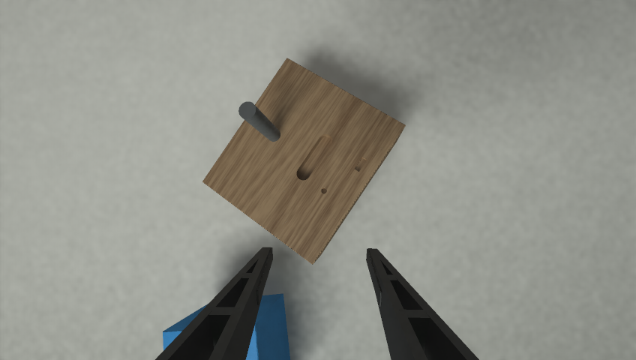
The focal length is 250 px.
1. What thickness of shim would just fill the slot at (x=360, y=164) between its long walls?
0.4 cm.
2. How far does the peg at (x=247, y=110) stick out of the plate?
5.3 cm.
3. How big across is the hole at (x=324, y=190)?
0.5 cm.
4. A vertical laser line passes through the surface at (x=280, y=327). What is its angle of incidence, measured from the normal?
90 degrees.
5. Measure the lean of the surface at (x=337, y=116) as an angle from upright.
90 degrees.
